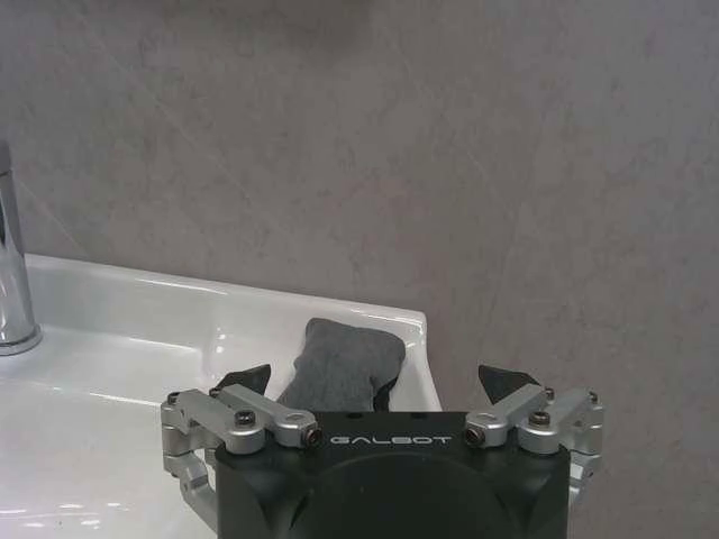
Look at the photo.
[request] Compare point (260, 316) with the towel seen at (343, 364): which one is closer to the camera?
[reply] the towel seen at (343, 364)
